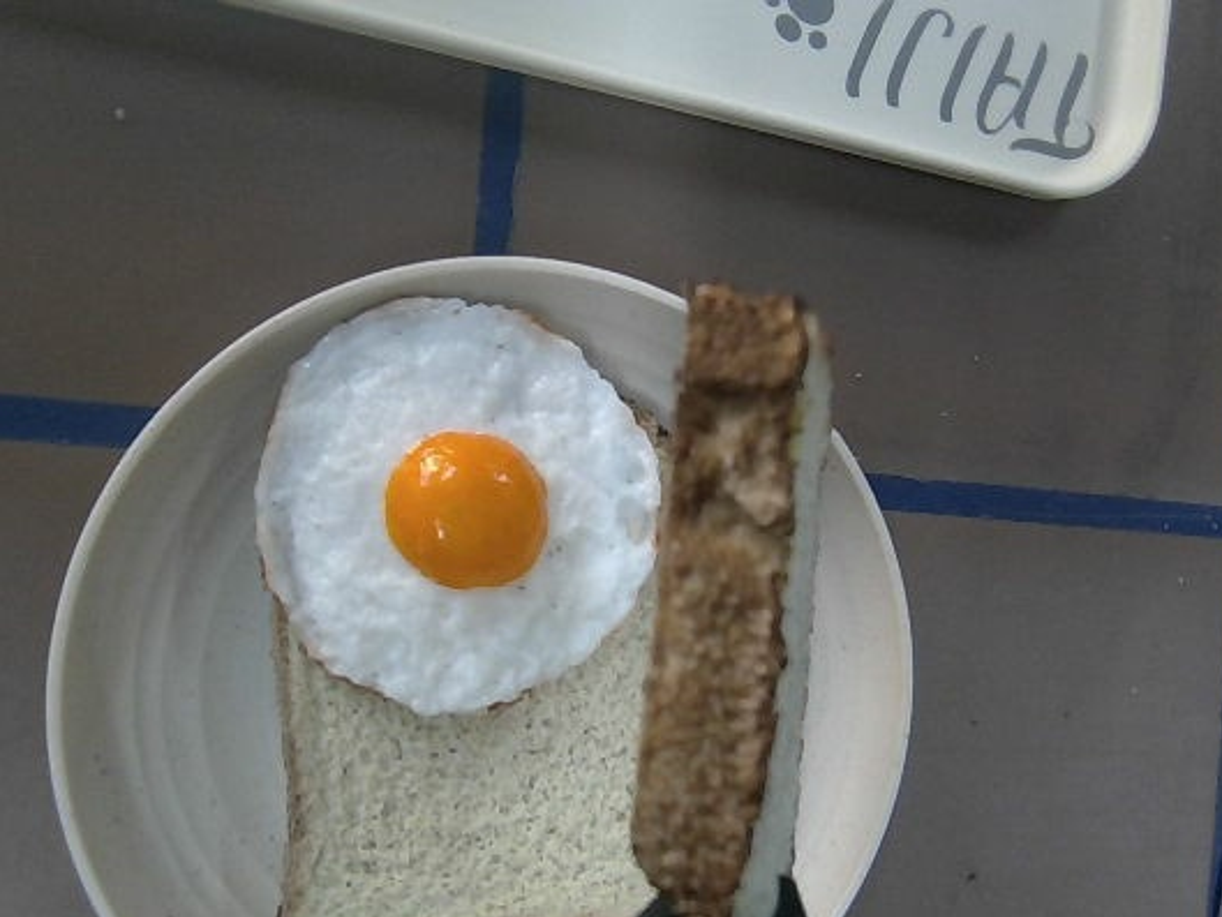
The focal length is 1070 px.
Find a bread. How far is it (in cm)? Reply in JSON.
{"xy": [749, 437], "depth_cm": 12.8}
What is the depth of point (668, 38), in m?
0.274
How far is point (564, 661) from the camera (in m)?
0.248
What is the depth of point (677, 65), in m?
0.275
